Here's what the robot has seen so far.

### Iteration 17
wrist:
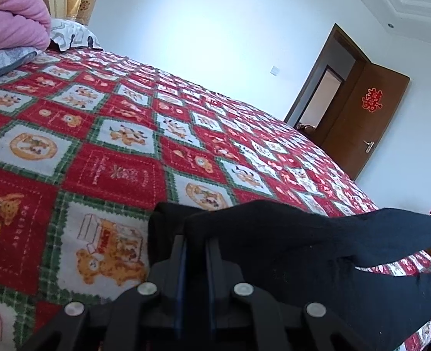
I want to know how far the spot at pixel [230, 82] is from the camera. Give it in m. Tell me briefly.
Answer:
About 2.40 m.
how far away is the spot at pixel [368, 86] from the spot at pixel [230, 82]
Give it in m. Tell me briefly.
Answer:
It comes to 1.93 m.

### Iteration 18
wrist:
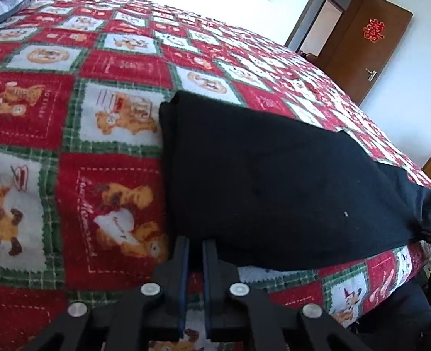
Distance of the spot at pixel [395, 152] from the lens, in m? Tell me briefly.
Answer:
I'd estimate 0.65 m.
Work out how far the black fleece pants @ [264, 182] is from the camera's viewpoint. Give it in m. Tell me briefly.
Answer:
Approximately 0.16 m.
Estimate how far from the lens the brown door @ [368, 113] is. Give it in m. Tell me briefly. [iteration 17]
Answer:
Approximately 2.51 m.
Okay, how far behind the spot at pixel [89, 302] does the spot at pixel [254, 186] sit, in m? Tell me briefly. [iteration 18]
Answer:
Just about 0.06 m.
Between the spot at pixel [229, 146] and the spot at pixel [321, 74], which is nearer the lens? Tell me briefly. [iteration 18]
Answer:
It's the spot at pixel [229, 146].
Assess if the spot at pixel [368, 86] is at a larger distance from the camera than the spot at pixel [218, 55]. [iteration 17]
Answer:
yes
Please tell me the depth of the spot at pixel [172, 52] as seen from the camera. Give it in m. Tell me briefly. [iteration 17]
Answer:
Somewhere near 2.06 m.
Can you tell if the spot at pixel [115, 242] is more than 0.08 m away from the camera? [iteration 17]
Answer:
yes
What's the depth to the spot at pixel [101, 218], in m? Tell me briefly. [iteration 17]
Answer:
The camera is 0.16 m from the spot at pixel [101, 218].
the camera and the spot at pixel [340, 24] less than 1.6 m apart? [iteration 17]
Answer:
no
